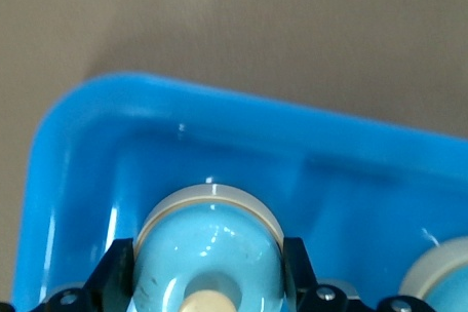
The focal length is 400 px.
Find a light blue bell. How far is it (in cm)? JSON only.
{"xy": [210, 248], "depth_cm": 13.5}
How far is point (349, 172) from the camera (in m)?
0.17
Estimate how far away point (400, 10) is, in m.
0.16
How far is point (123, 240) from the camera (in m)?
0.15
